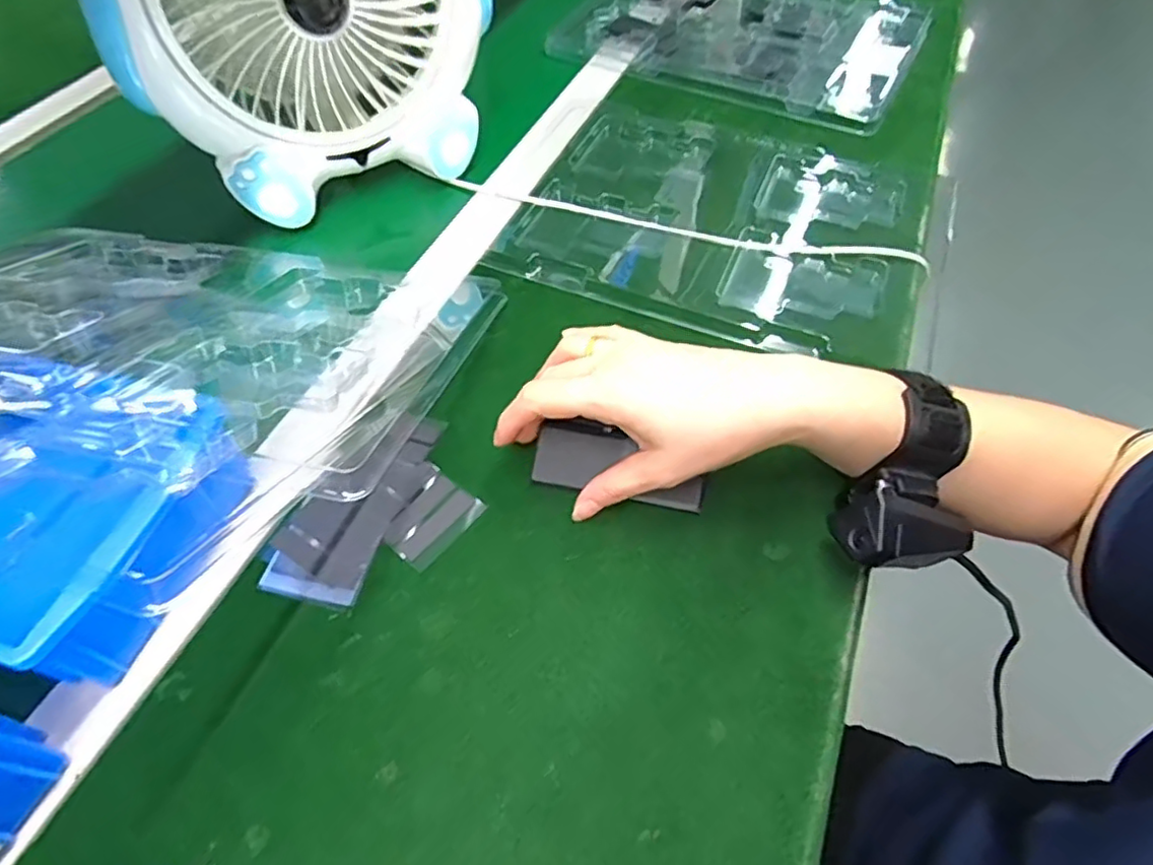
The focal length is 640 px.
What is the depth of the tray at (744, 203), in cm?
49.8
